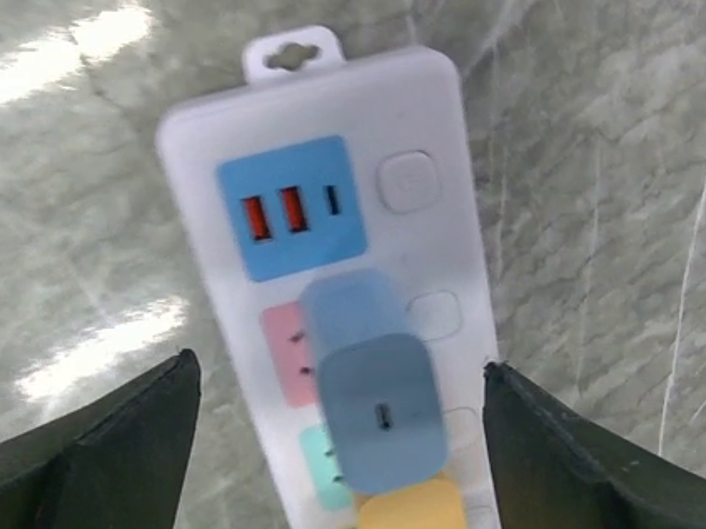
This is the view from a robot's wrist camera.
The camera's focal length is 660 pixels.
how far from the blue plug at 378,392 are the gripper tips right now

approx 0.4 in

